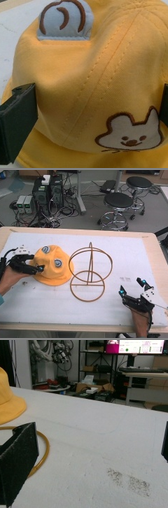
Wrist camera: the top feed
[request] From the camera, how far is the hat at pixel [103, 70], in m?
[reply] Roughly 0.080m
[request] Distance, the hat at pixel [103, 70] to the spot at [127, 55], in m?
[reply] Roughly 0.015m
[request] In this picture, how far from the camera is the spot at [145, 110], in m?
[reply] Roughly 0.088m
